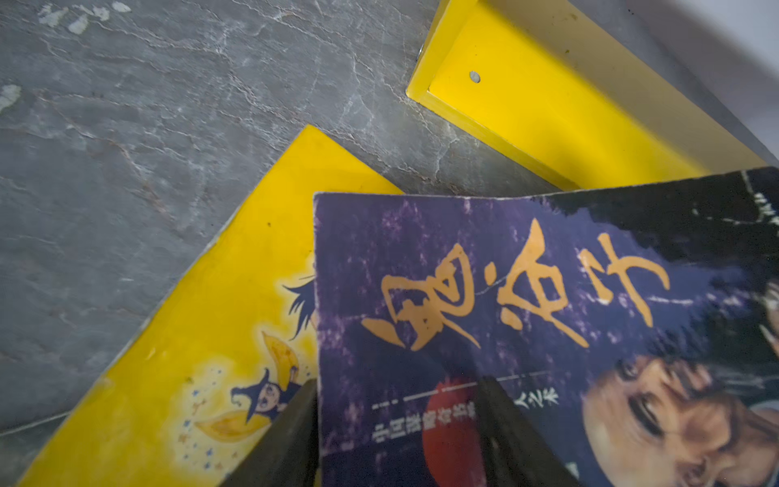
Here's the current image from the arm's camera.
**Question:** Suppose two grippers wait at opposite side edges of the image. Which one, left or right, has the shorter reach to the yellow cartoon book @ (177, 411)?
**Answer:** left

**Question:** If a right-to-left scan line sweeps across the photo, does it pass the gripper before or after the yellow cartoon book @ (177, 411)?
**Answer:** before

